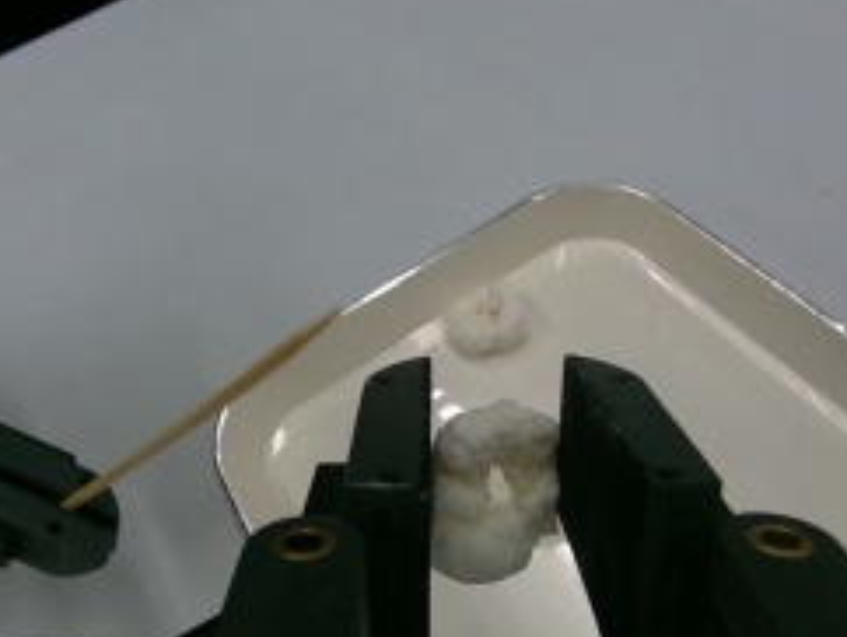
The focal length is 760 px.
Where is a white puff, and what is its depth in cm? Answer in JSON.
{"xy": [481, 320], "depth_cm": 22.4}
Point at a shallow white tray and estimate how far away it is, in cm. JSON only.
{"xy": [838, 449], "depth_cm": 18.6}
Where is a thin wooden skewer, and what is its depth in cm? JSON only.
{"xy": [288, 348], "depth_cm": 22.1}
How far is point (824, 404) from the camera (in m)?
0.19
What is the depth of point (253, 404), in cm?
22.2
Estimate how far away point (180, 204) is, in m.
0.31
